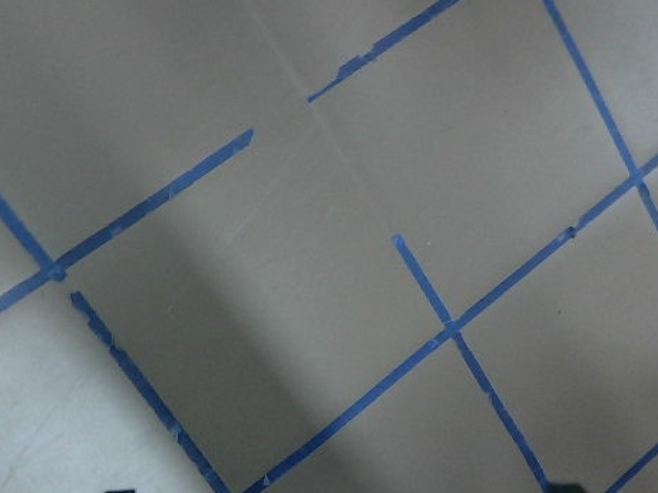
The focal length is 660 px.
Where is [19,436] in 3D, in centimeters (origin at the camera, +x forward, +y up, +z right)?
(47.0, -13.9, -22.7)

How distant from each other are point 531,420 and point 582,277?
142mm

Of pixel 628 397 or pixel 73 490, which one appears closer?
pixel 73 490

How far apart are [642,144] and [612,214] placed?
71 mm

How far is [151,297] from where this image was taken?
49.4 cm

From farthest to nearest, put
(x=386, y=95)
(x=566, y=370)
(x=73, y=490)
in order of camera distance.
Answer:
(x=566, y=370) → (x=386, y=95) → (x=73, y=490)

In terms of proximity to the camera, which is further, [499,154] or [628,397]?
[628,397]

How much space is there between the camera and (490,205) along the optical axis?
59.0cm

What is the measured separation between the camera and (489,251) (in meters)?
0.59

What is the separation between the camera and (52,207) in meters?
0.46

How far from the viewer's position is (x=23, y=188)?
1.489ft

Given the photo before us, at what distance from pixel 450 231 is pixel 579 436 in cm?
25.1

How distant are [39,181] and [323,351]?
0.842 ft

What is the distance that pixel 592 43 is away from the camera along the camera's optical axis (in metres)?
0.61

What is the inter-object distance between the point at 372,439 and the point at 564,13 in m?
0.40

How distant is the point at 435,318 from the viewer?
0.58 m

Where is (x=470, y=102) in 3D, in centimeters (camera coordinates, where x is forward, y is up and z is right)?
(57.2, 12.1, 11.9)

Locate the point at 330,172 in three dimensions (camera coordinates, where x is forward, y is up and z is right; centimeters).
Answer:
(53.4, 5.9, 0.1)

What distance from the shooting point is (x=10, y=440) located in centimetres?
46.9

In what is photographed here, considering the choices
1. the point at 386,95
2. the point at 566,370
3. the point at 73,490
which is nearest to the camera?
the point at 73,490

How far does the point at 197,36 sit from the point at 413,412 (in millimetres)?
359

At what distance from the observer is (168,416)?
50.8 centimetres
